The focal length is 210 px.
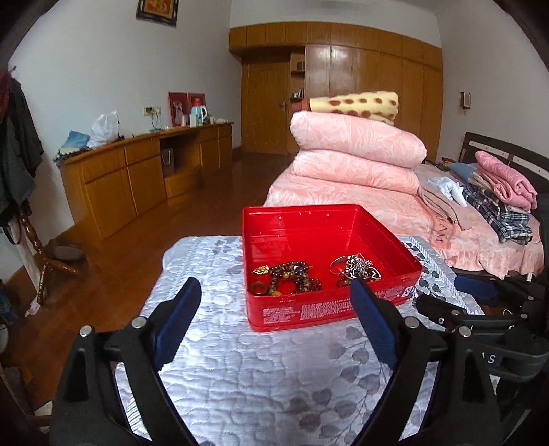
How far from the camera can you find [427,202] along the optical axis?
77.2cm

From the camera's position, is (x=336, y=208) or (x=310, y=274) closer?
(x=310, y=274)

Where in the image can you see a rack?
[34,242]

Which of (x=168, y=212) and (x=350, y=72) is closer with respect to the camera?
(x=168, y=212)

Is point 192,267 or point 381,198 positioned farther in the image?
point 381,198

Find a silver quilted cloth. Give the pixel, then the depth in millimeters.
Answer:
(240, 371), 188 millimeters

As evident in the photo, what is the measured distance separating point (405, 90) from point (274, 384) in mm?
3673

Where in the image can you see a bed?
(377, 206)

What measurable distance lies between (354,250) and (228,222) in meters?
1.195

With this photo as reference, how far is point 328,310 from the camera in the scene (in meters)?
0.233

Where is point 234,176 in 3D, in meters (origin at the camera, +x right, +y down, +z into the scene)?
(-0.494, -0.585, 2.448)

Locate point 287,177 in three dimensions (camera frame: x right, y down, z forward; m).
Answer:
(0.050, -0.218, 0.940)

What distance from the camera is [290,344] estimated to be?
223 millimetres

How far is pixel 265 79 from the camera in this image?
3249 millimetres

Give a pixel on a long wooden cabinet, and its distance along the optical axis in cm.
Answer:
(137, 172), 129.2 cm

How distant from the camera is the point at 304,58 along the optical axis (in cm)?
264.4

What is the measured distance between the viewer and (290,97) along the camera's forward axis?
3148 mm

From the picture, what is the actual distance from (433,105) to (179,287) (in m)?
3.840

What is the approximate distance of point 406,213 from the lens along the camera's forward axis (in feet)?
2.341

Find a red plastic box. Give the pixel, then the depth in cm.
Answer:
(301, 309), 22.2 cm

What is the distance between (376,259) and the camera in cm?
36.5

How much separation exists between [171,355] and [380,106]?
1059 mm
